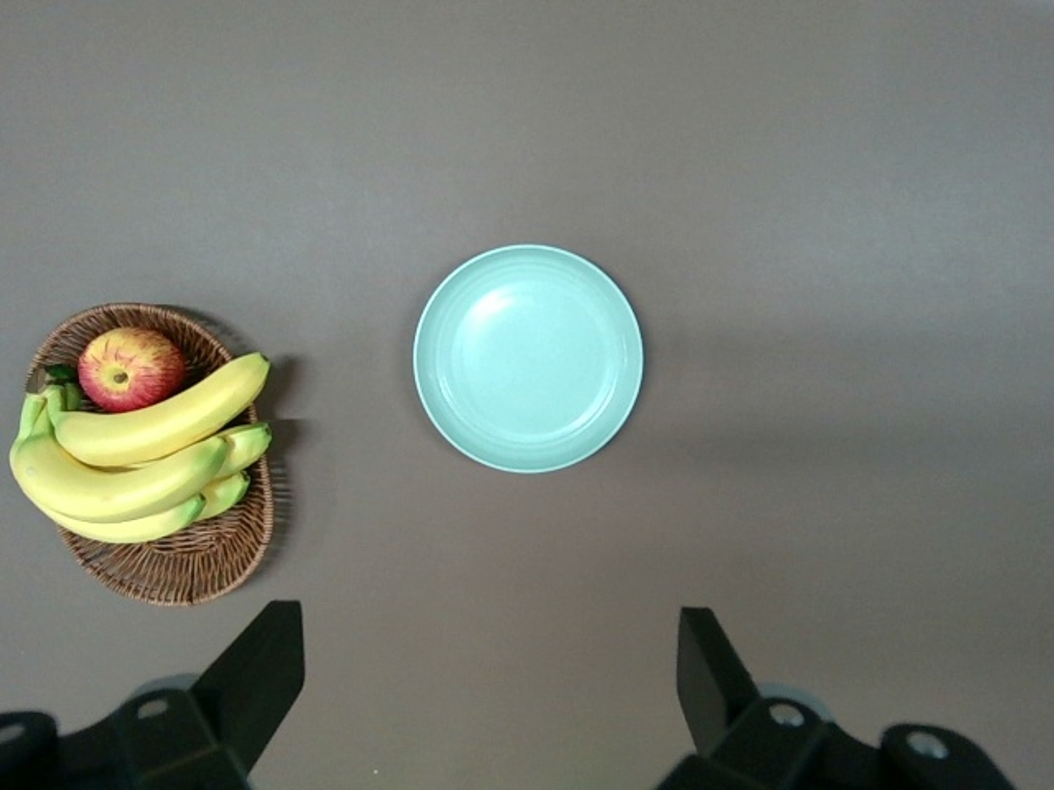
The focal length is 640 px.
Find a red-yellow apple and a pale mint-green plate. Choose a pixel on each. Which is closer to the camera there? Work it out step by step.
Red-yellow apple: at (129, 369), depth ≈ 51.1 cm
Pale mint-green plate: at (529, 349), depth ≈ 57.1 cm
Depths: 51.1 < 57.1
Closer to the camera: red-yellow apple
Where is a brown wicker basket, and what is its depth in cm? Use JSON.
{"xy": [185, 568], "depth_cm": 60.6}
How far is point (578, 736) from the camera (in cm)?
64.5
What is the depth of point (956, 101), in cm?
53.3
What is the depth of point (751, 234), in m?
0.555
